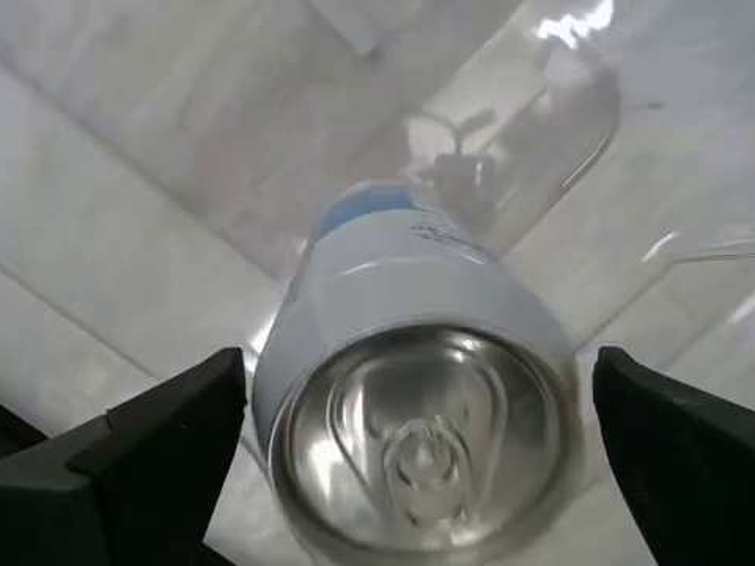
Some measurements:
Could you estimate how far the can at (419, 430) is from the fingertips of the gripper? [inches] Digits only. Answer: 0.7
